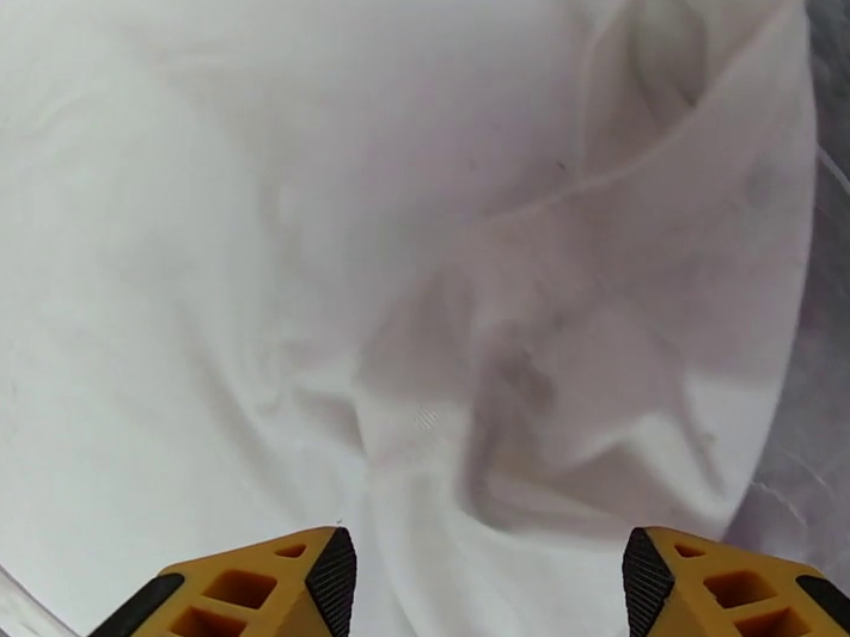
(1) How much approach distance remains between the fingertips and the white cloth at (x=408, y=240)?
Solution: 8.9 cm
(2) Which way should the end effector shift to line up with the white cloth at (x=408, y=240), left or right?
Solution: left
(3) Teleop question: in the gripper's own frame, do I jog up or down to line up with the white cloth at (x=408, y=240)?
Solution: up
